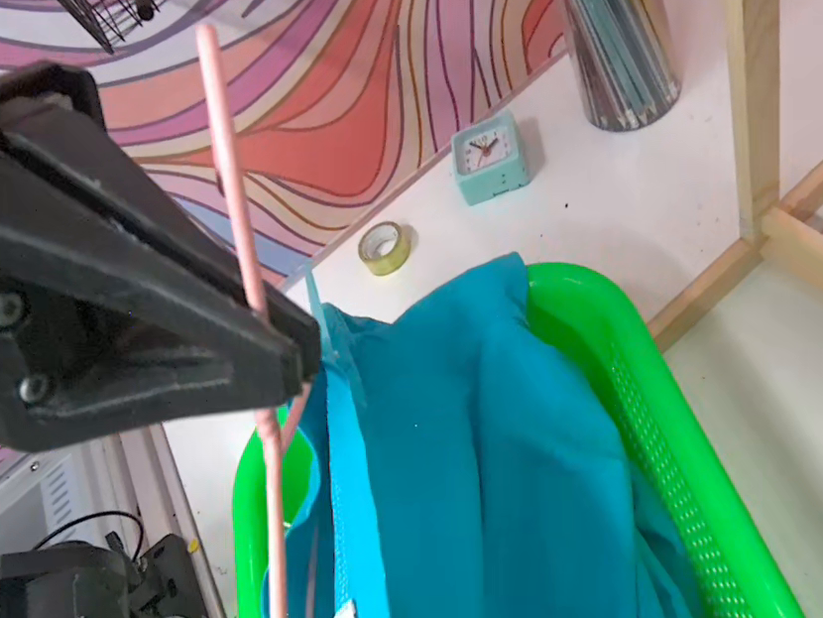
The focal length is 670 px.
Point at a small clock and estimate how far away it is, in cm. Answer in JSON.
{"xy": [485, 153], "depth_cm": 58.3}
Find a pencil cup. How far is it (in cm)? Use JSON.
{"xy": [624, 70], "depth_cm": 52.5}
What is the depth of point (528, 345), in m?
0.392
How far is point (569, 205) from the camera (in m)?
0.555
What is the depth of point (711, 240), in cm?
49.1
